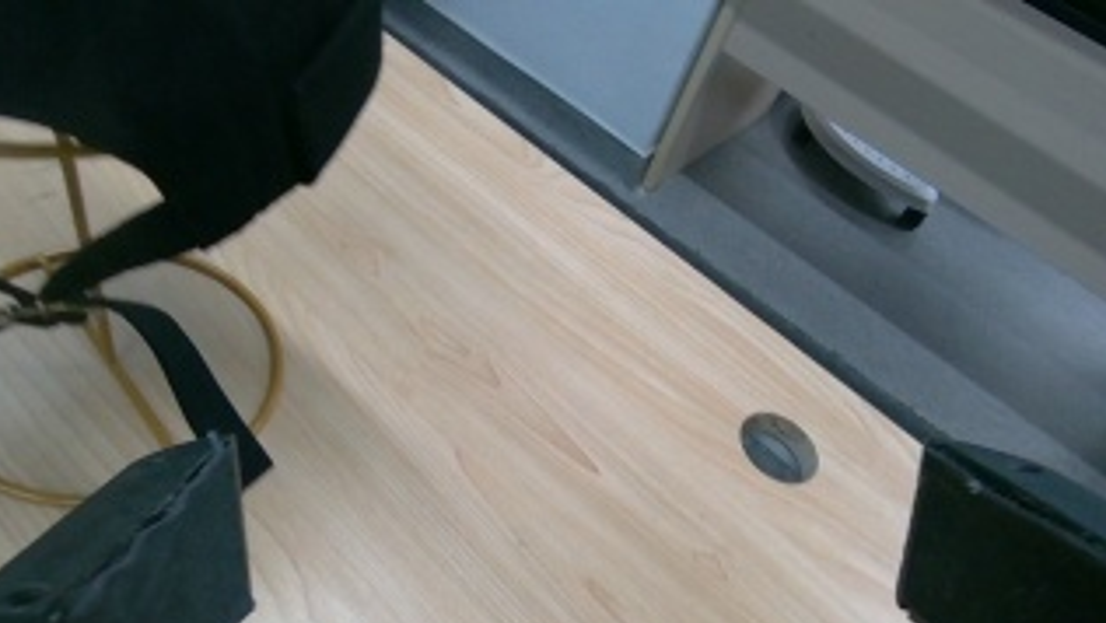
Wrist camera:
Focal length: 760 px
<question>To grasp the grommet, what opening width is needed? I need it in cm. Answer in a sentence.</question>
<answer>The span of the grommet from edge to edge is 5.0cm.</answer>
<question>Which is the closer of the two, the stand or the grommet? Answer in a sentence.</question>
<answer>Weighing the stand against the grommet for camera distance, the nearer is the stand.</answer>
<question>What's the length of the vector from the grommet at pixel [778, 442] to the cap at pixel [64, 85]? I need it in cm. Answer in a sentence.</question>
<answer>The estimated distance from the cap to the grommet is 38.9cm.</answer>
